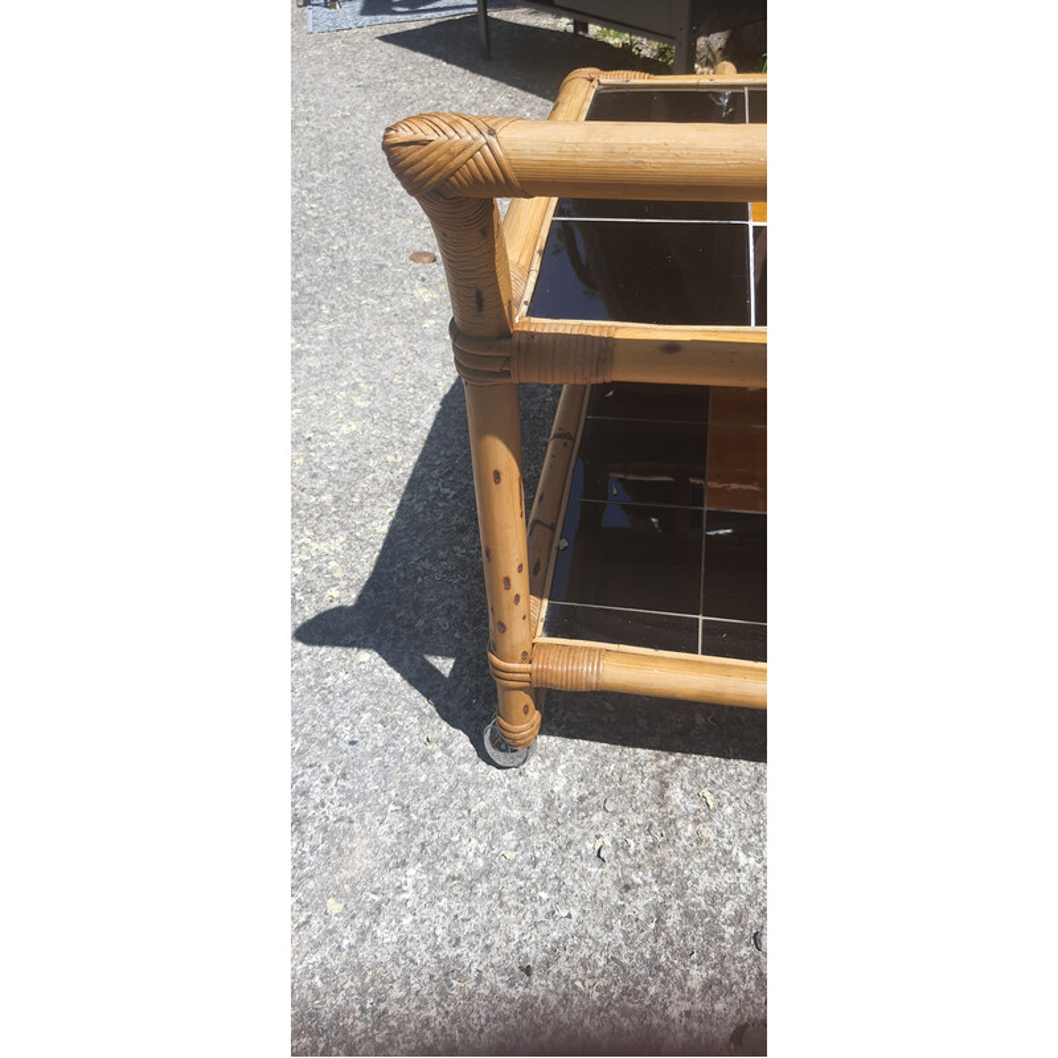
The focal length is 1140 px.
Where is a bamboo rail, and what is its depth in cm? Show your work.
Location: (578, 159)
Opposite edges: (388, 154), (766, 164)
Span in the image = sqrt((766 - 388)^2 + (164 - 154)^2) = 378 px
Real span ≈ 27.4 cm
Distance = focal length * real span / span in the image = 1140 * 27.4 / 378 = 82.6 cm
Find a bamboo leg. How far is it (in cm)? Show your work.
Location: (504, 554)
Opposite edges: (491, 385), (520, 747)
Span in the image = sqrt((520 - 491)^2 + (747 - 385)^2) = 363 px
Real span ≈ 36.2 cm
Distance = focal length * real span / span in the image = 1140 * 36.2 / 363 = 113.7 cm
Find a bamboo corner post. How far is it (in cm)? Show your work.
Location: (489, 406)
Opposite edges: (447, 115), (527, 745)
Span in the image = sqrt((527 - 447)^2 + (745 - 115)^2) = 635 px
Real span ≈ 54.8 cm
Distance = focal length * real span / span in the image = 1140 * 54.8 / 635 = 98.4 cm
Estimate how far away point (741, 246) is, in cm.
122.2
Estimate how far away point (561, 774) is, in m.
1.33
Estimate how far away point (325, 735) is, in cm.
137.8
